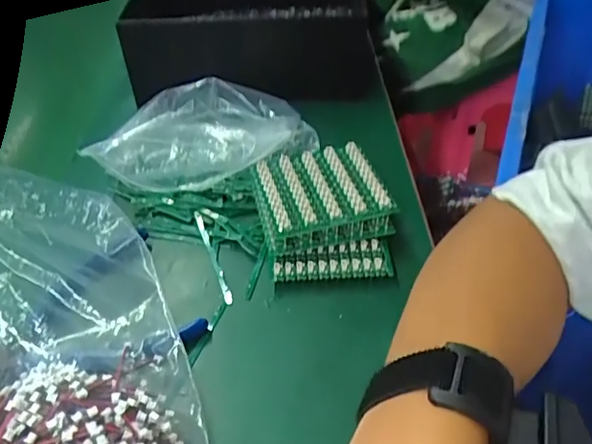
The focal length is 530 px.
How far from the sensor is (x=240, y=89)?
440 millimetres

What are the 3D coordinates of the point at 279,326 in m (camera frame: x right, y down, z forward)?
(-0.011, 0.067, 0.341)

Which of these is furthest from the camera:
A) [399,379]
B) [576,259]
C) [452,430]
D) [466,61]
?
[466,61]

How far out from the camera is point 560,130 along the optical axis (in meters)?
0.853

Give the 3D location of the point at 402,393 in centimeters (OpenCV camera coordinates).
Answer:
(4.4, 7.0, 21.8)

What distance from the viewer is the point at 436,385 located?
21.0cm

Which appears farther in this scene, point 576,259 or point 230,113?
point 230,113

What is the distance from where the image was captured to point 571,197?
0.275 m

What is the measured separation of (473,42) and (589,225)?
0.990 metres

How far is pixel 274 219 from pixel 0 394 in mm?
190

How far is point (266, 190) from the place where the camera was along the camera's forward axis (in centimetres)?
38.9

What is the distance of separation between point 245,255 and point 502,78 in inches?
42.00

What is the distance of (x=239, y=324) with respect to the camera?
345 millimetres

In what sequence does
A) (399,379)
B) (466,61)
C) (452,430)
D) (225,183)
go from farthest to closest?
(466,61)
(225,183)
(399,379)
(452,430)

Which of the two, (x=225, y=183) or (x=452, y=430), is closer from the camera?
(x=452, y=430)

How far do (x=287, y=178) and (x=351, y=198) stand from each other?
5.2 cm

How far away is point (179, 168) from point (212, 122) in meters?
0.049

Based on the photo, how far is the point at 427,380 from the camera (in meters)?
0.214

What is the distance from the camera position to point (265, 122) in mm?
434

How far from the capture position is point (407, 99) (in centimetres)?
118.0

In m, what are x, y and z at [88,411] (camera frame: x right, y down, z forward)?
(-0.099, 0.091, 0.255)

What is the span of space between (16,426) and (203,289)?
147mm

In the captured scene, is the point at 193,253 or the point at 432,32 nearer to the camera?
the point at 193,253
